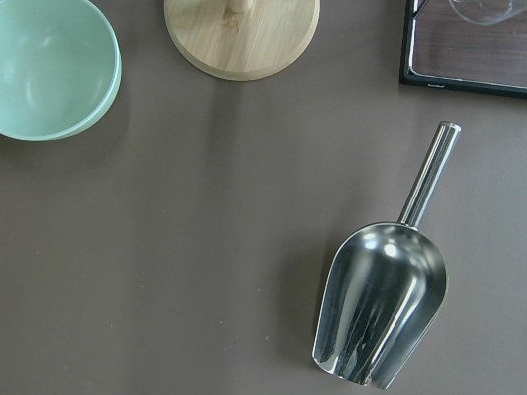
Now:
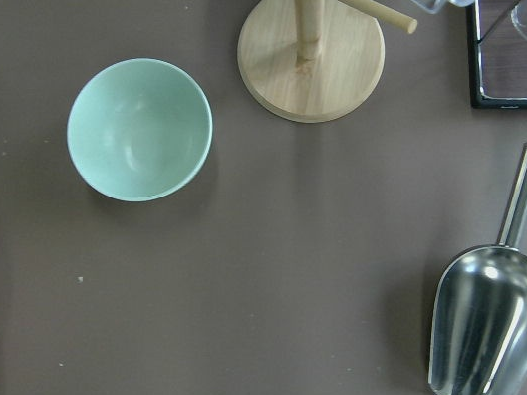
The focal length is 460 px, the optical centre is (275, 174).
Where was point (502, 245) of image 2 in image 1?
[403, 224]
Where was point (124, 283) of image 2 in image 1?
[15, 226]
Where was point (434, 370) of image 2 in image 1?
[320, 343]
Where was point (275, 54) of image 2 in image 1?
[202, 3]
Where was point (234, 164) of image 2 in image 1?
[147, 114]
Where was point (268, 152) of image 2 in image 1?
[184, 105]
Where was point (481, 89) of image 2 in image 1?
[410, 64]
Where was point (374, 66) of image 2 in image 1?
[303, 27]
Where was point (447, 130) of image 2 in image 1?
[371, 103]
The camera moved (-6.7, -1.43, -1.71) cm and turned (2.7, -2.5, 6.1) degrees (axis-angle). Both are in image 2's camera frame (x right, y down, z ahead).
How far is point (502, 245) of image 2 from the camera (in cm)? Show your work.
Same point in image 1: (403, 224)
Lens distortion: small
With the camera's turn undone = (403, 224) rotated by (-2.7, 2.5, -6.1) degrees = (432, 232)
Disparity in x = 432 - 502 = -70 px
Pixels from centre = 432 - 275 = 157 px
Depth = (focal length * move right - pixels from centre * move ahead) / disparity = (460 * (-6.7) - 157 * (-1.71)) / (-70) = (-3082 - (-268.47)) / (-70) = -2813.53 / (-70) = 40.2 cm
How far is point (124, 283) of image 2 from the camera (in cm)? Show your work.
Same point in image 1: (15, 226)
Lens distortion: small
With the camera's turn undone = (15, 226) rotated by (-2.7, 2.5, -6.1) degrees = (47, 273)
Disparity in x = 47 - 124 = -77 px
Pixels from centre = 47 - 275 = -228 px
Depth = (focal length * move right - pixels from centre * move ahead) / disparity = (460 * (-6.7) - (-228) * (-1.71)) / (-77) = (-3082 - 389.88) / (-77) = -3471.88 / (-77) = 45.1 cm
